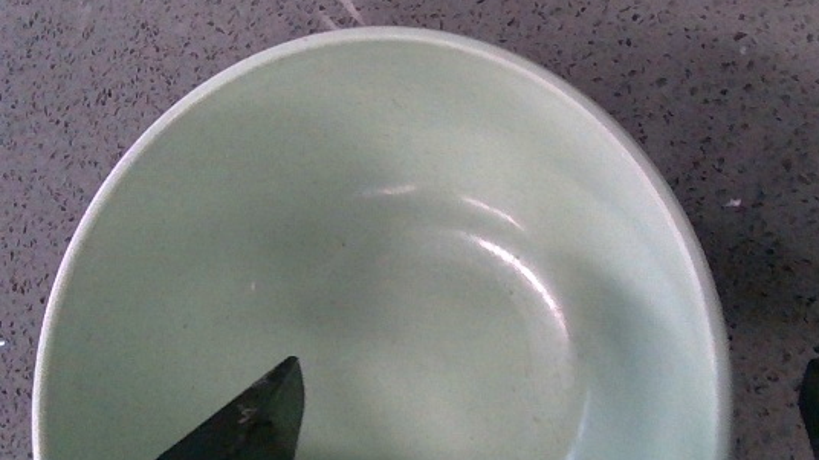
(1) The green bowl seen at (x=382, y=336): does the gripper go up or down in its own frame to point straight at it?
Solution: Down
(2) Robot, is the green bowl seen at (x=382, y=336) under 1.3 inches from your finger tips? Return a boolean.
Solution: False
